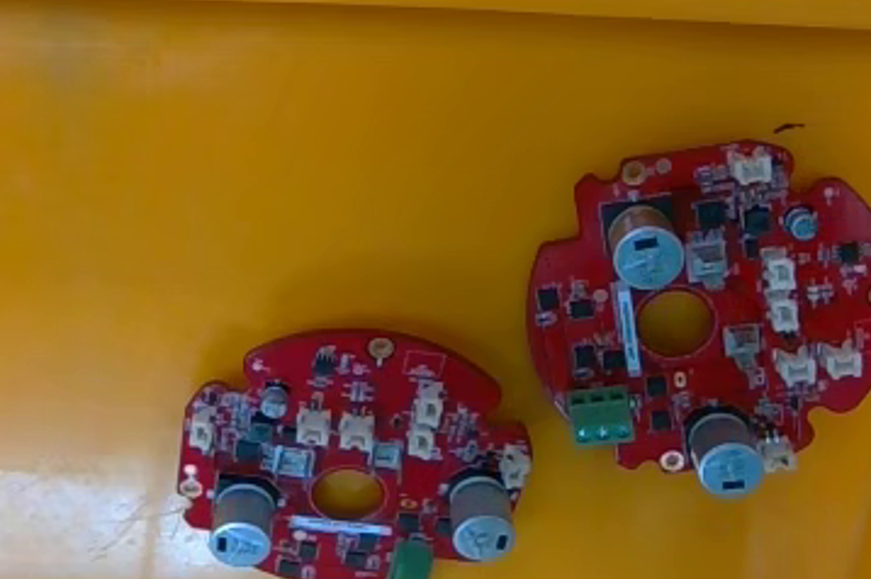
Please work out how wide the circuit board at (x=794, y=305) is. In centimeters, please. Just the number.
8.4

